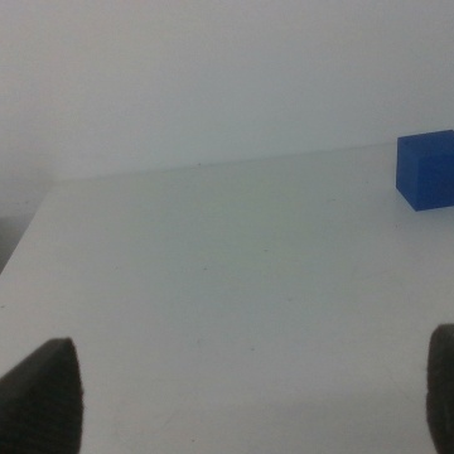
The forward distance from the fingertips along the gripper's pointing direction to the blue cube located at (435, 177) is 36.9 cm.
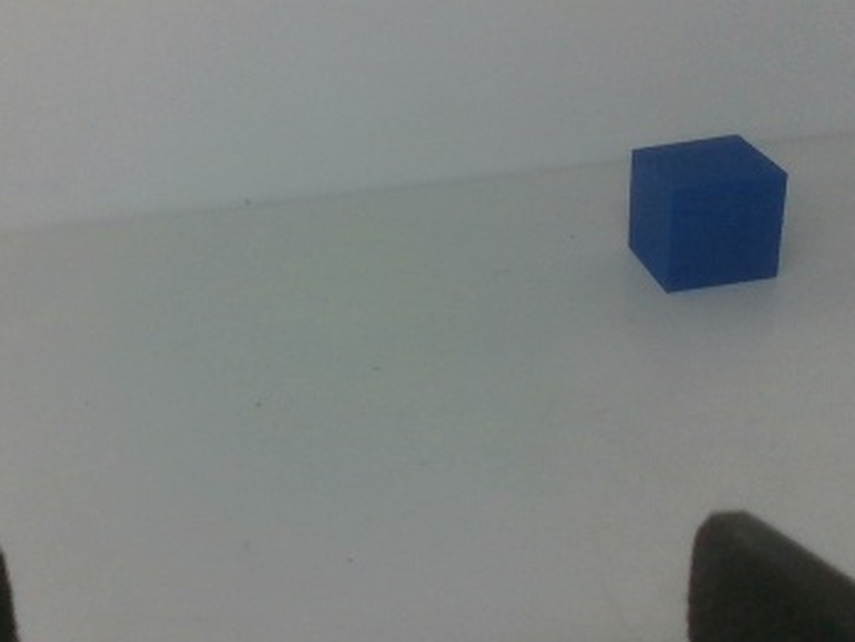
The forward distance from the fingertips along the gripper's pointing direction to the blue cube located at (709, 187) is 36.7 cm.
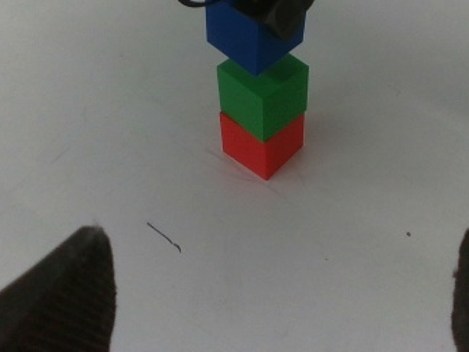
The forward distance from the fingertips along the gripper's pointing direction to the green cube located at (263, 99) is 32.2 cm.
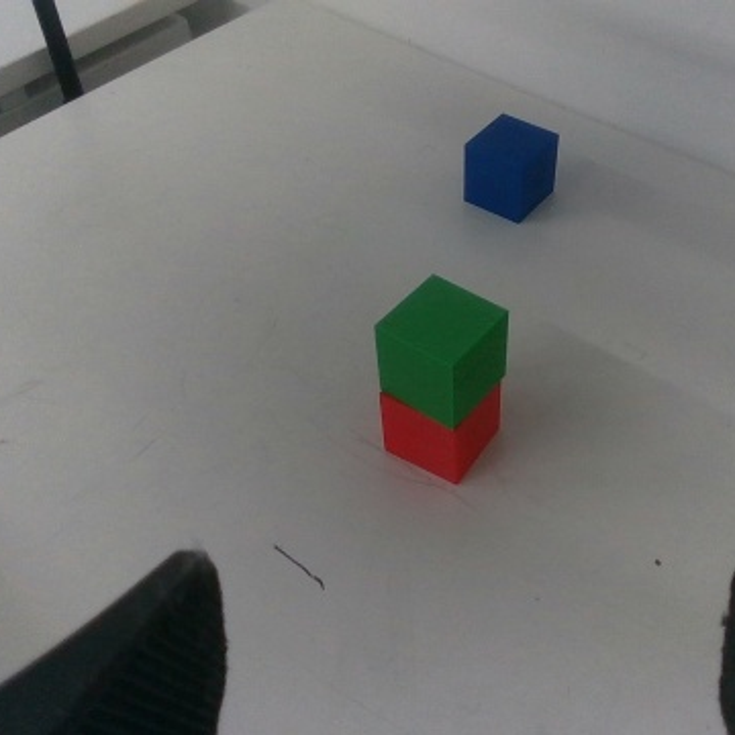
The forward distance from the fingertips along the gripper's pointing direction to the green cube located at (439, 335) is 34.1 cm.
